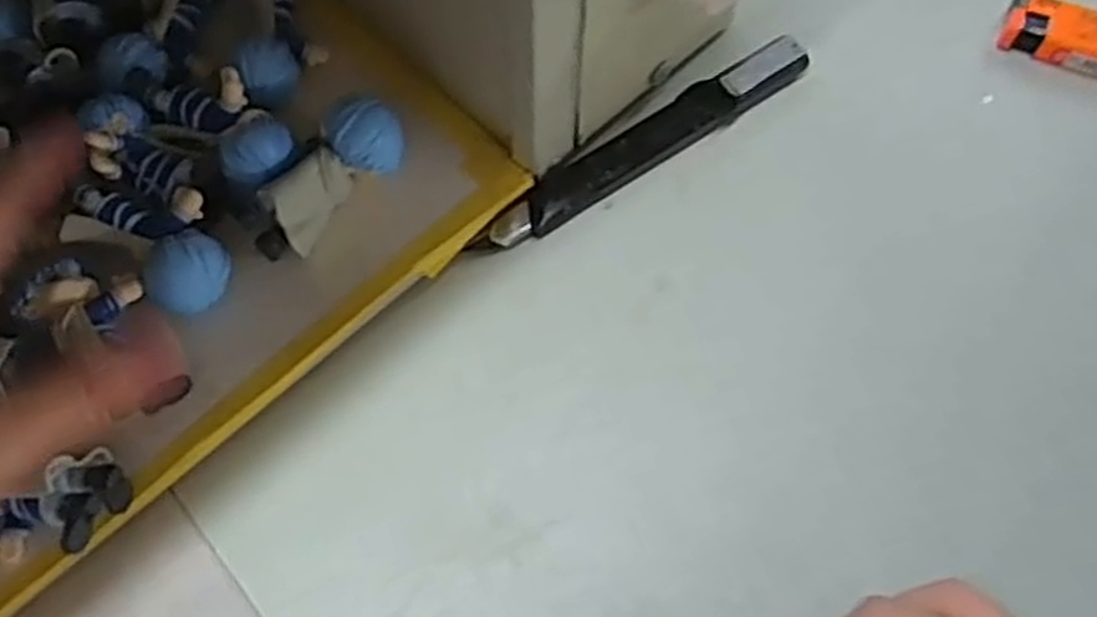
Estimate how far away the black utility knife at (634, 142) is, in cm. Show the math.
Opposite edges: (482, 243), (803, 49)
Actual size parallel to the image plane ≈ 13.4 cm
Apparent size = √((803 - 482)² + (243 - 49)²) = 375 px
Focal length ≈ 960 px
Distance = focal length · actual size / apparent size = 960 · 13.4 / 375 = 34.3 cm
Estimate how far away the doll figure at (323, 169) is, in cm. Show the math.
Opposite edges: (255, 245), (396, 112)
Actual size parallel to the image plane ≈ 6.5 cm
Apparent size = √((396 - 255)² + (245 - 112)²) = 194 px
Distance = focal length · actual size / apparent size = 960 · 6.5 / 194 = 32.2 cm
